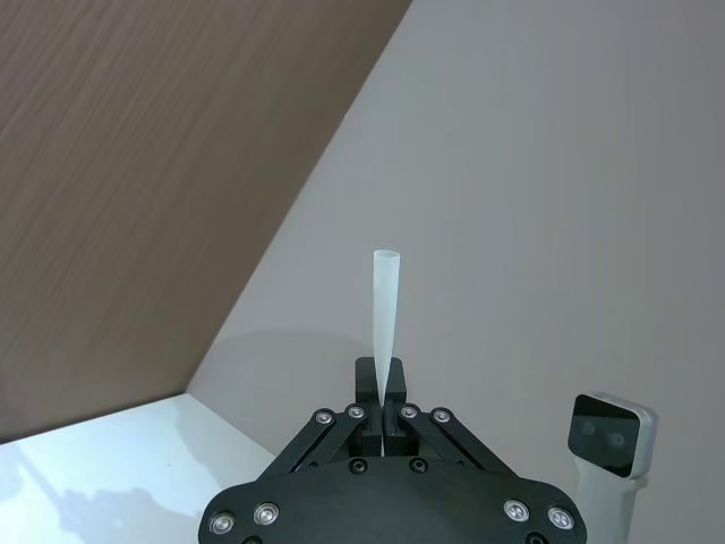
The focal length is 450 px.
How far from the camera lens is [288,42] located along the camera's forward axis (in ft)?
1.668

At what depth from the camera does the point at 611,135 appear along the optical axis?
640mm

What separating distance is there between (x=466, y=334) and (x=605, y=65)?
44.7 centimetres

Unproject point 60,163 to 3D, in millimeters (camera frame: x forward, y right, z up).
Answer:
(344, -234, 86)

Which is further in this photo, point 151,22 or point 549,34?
point 549,34

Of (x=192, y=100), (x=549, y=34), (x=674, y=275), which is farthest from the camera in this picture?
(x=549, y=34)

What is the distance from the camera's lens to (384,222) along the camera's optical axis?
71.2cm

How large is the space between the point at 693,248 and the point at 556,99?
0.937 ft

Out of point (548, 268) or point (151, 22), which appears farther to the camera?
point (548, 268)

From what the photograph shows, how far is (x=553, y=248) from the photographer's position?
652 millimetres

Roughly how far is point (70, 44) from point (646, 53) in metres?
0.713

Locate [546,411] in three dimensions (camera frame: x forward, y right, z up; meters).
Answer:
(0.639, 0.267, -0.199)

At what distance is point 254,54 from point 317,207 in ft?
0.970

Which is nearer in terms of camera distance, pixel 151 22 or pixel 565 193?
pixel 151 22

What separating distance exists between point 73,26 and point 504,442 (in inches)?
26.64

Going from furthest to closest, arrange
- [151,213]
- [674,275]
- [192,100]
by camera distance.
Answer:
1. [674,275]
2. [151,213]
3. [192,100]

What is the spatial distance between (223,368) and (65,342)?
0.317 meters

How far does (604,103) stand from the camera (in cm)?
64.5

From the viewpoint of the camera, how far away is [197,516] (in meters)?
0.501

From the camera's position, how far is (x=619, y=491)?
277 millimetres

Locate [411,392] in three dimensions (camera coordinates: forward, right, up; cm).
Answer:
(68.7, 7.8, -18.2)

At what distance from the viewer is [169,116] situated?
413mm

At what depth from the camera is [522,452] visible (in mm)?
642
